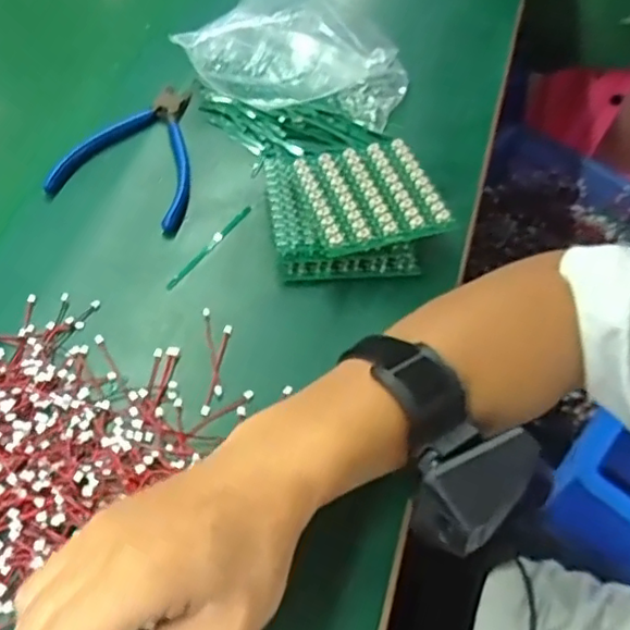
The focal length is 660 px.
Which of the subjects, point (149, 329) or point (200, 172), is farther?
point (200, 172)

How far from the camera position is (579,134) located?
132.2 centimetres

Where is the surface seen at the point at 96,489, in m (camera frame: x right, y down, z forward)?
(-0.115, 0.090, 0.346)

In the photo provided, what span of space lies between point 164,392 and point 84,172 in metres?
0.182

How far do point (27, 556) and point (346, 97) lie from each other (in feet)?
1.269

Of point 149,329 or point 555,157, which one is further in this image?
point 555,157

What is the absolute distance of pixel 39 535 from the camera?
330 mm

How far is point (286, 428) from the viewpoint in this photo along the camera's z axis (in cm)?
31.3

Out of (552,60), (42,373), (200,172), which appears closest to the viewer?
(42,373)

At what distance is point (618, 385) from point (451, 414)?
0.305 ft

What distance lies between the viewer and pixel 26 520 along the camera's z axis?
0.332 meters

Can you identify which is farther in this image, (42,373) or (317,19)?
(317,19)

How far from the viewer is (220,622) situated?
0.263m

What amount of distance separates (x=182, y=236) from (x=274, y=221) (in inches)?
2.60

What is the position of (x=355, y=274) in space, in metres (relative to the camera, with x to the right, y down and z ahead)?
(0.024, -0.028, 0.440)

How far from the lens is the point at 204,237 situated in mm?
445

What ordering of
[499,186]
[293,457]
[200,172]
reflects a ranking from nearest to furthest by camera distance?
[293,457]
[200,172]
[499,186]

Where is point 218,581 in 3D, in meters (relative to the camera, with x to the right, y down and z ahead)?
(-0.038, 0.098, 0.259)

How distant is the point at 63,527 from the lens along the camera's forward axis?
334 mm

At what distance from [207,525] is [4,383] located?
0.173 meters

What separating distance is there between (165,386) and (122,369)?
1.16 inches

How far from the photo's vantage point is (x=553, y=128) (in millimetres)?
1310

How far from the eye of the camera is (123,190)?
0.455 metres
